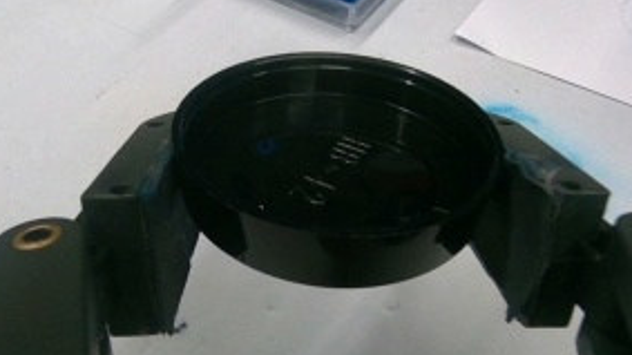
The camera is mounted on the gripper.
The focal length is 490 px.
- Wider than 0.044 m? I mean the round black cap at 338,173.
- Yes.
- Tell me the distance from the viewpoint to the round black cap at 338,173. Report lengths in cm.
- 9.6 cm.
